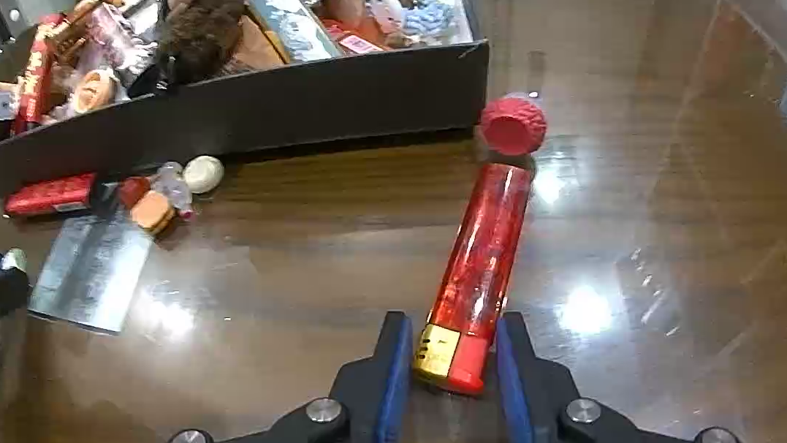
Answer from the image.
Side to side, the width of the red tube at (457, 335) is about 2 centimeters.
Between the box at (432, 88) and the red tube at (457, 335), the lens is nearest to the red tube.
